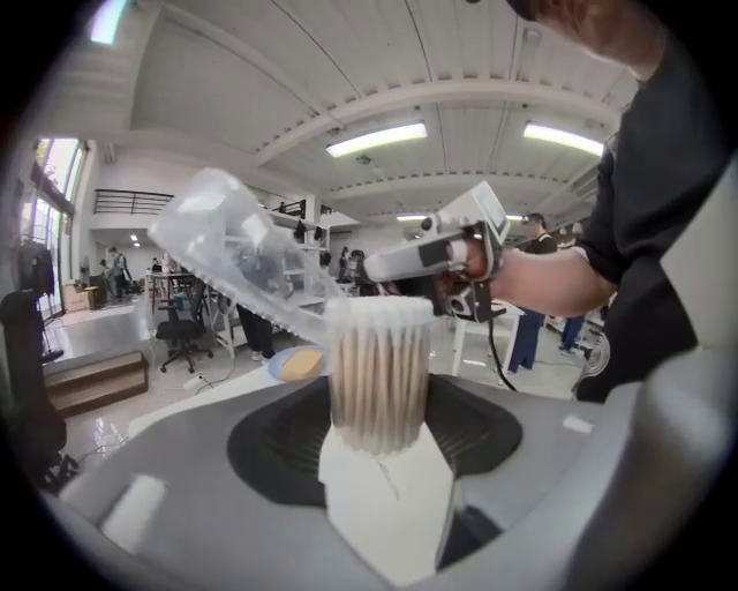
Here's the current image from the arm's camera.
Operator: How far does the spot at [309, 201] lie from the point of view of this shot? Tell me briefly.
Robot: The spot at [309, 201] is at a depth of 3.49 m.
Operator: The spot at [486, 239] and the spot at [311, 174]: which of them is farther from the lens? Answer in a sentence.
Robot: Of the spot at [486, 239] and the spot at [311, 174], the one sitting further away is the spot at [311, 174].
Operator: does the spot at [443, 303] sit closer to the lens than the spot at [306, 146] does
(yes/no)
Robot: yes
Operator: Which would the camera see as farther away: the spot at [466, 339] or the spot at [219, 313]? Answer in a sentence.
Robot: Of the pair the spot at [466, 339] and the spot at [219, 313], the one farther out is the spot at [466, 339].
Operator: Determine the distance from the spot at [486, 239] to the spot at [309, 201]. Answer in a sentence.
Robot: The estimated distance from the spot at [309, 201] to the spot at [486, 239] is 4.17 m.
